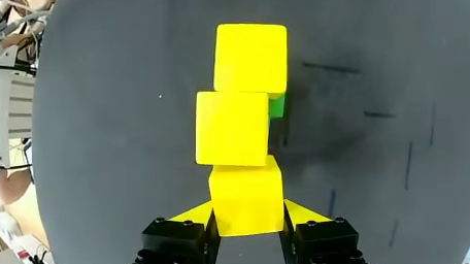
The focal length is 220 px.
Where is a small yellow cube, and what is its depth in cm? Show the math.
Pixel: (232, 120)
Opposite edges: (232, 93), (232, 165)
Size in pixels = 165 − 93 = 72 px
Physical size ≈ 3.0 cm
Distance from the camera = focal length × physical size ÷ size in pixels = 220 × 3.0 ÷ 72 = 9.2 cm
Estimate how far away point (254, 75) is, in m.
0.088
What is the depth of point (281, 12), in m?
0.176
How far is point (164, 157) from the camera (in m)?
0.177
